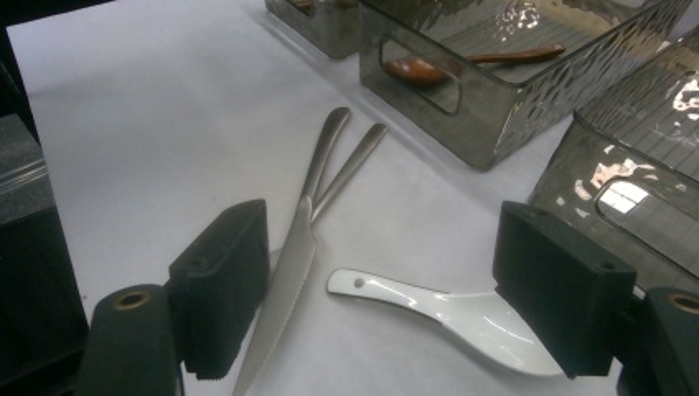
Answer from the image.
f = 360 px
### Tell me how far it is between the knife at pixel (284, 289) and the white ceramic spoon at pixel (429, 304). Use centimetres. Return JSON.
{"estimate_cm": 8.0}

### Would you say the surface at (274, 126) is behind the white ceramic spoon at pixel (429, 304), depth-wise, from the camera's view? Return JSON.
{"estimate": true}

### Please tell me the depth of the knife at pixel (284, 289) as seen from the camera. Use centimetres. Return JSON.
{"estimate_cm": 19.8}

